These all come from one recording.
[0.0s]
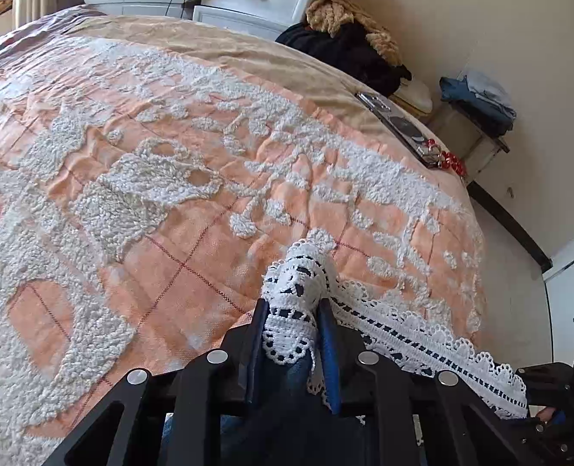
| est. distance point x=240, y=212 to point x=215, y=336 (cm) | 8 |
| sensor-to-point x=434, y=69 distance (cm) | 96 |
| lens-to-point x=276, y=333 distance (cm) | 9 |
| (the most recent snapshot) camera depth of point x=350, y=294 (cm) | 13 |
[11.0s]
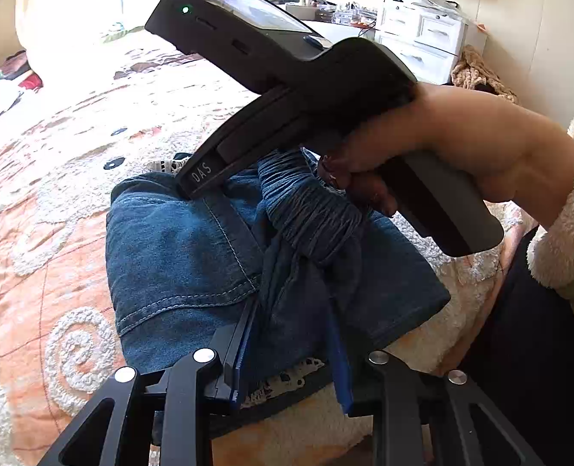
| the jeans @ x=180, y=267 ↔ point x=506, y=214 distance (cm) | 31 |
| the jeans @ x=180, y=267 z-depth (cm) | 12 |
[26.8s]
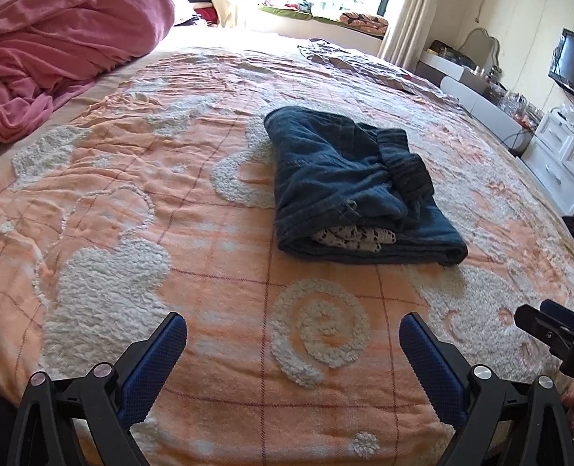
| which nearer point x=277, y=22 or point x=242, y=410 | point x=242, y=410 |
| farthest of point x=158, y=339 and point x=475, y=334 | point x=475, y=334 |
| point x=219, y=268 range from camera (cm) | 17 |
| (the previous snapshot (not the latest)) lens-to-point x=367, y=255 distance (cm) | 15 |
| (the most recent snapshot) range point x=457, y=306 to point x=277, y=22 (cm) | 295 |
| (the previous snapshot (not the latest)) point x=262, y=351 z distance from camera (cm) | 11 |
